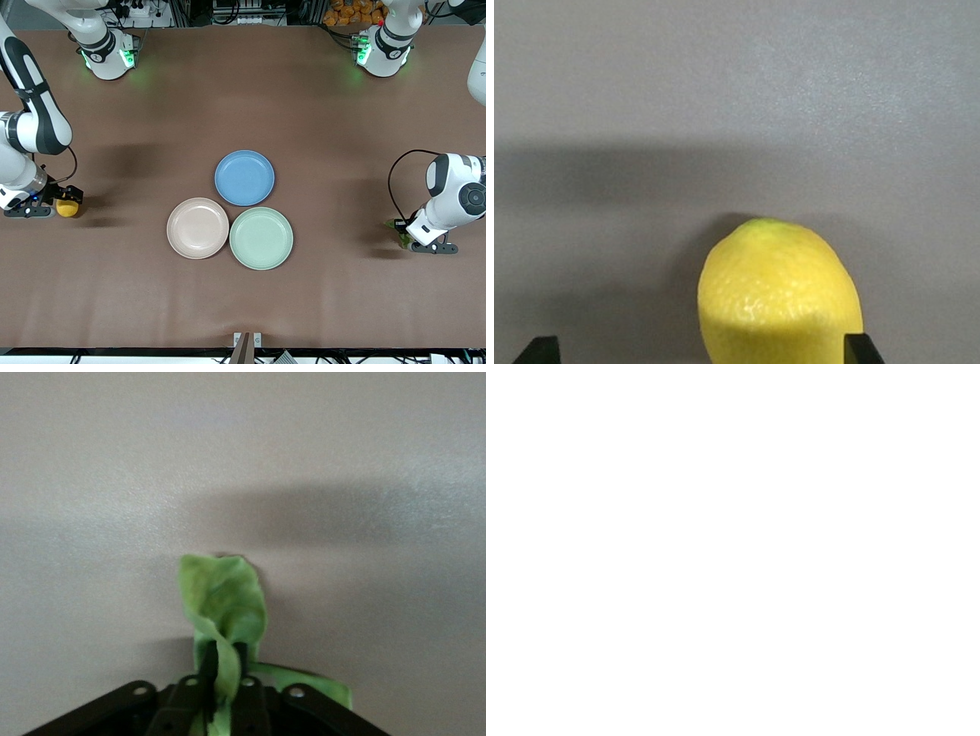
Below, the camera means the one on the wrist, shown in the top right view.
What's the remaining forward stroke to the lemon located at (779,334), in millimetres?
6 millimetres

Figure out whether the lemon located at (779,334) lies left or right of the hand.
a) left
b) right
b

